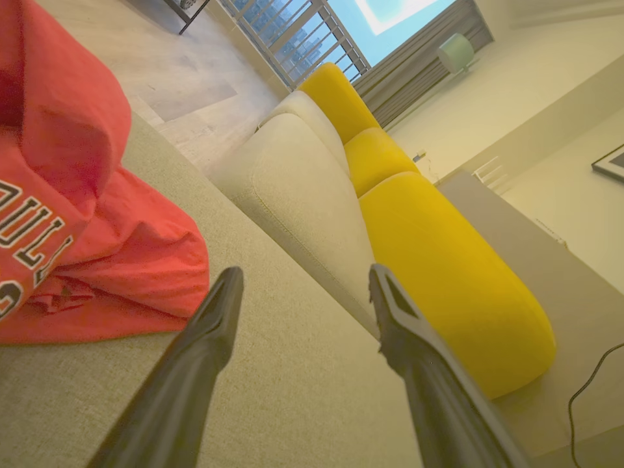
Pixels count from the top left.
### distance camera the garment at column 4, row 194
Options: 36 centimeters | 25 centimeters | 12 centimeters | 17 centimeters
12 centimeters

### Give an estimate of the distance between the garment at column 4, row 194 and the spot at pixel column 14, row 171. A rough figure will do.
1 centimeter

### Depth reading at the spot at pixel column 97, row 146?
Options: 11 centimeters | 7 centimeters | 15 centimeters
15 centimeters

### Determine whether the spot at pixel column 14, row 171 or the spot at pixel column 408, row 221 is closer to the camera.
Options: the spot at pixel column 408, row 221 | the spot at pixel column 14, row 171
the spot at pixel column 14, row 171

